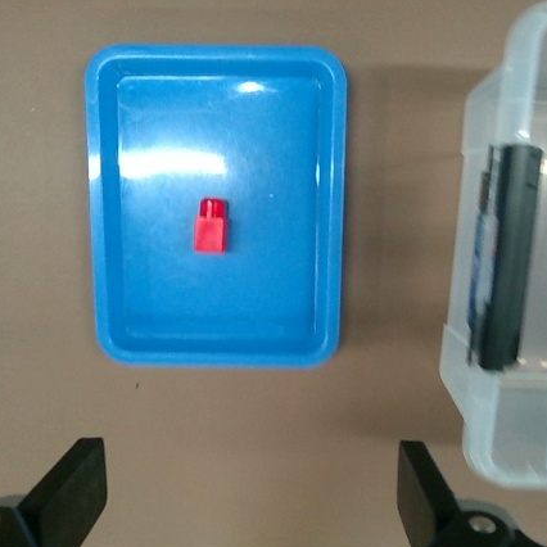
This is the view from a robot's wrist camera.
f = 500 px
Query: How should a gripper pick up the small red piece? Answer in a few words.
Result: Pinch it gently by its sides.
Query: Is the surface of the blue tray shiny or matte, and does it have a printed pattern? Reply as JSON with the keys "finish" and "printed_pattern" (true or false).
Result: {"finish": "shiny", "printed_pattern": false}
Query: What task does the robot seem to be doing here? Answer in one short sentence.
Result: The gripper seems to be getting ready to pick up a small item or put one down on the table.
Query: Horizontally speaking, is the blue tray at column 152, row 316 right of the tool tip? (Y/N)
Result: N
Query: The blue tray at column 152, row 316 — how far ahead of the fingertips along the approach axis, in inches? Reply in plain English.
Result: Ignoring sideways offset, the blue tray at column 152, row 316 is ahead of the fingertips along the tool axis by 15.8 inches.
